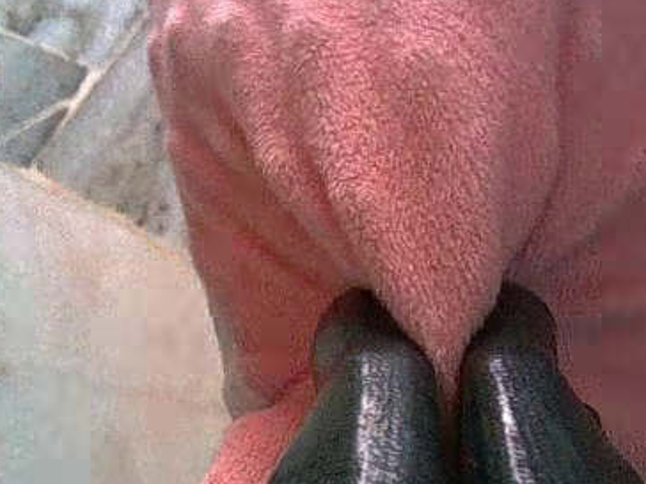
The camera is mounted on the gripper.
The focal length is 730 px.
Input: Estimate the distance between the camera and the pink pillow @ column 551, row 94.
(a) 4 centimetres
(b) 9 centimetres
Output: (b)
Input: Is it point column 245, row 34 or point column 0, row 38 that's closer to the camera?
(a) point column 245, row 34
(b) point column 0, row 38
Output: (a)
Input: When you look at this photo, can you tell me which of the two, point column 114, row 169 or point column 368, row 93, is positioned farther away from the camera that took it?
(a) point column 368, row 93
(b) point column 114, row 169
Output: (b)
Input: What's the depth of point column 210, row 272 in this frame?
(a) 12 centimetres
(b) 6 centimetres
Output: (a)
Input: Distance of point column 488, row 50 from the lens?
(a) 8 centimetres
(b) 4 centimetres
(c) 12 centimetres
(d) 5 centimetres
Output: (a)
Input: From the viewpoint of this shot, is point column 421, row 327 under 4.4 centimetres away?
(a) No
(b) Yes
Output: (a)
Input: distance from point column 368, row 93 to the pink pillow @ column 551, row 94?
(a) 2 centimetres
(b) 4 centimetres
Output: (a)
